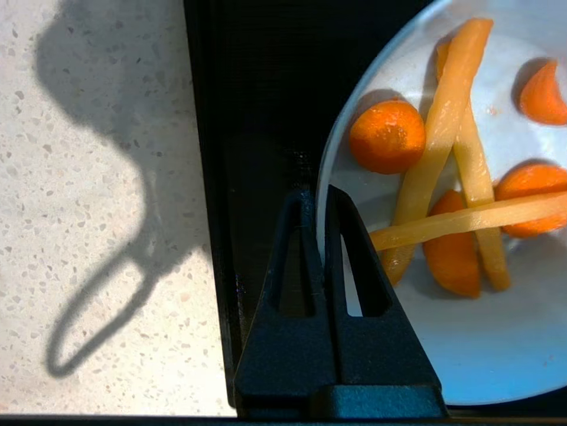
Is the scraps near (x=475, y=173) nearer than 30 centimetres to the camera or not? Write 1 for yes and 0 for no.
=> 1
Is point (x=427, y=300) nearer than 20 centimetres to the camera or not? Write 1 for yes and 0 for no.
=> 1
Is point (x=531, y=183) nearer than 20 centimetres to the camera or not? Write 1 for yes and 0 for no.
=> 1
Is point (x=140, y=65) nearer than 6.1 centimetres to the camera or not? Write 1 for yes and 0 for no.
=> 0
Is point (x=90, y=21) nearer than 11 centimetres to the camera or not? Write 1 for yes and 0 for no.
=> 0
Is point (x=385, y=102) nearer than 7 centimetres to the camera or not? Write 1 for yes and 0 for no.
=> 0
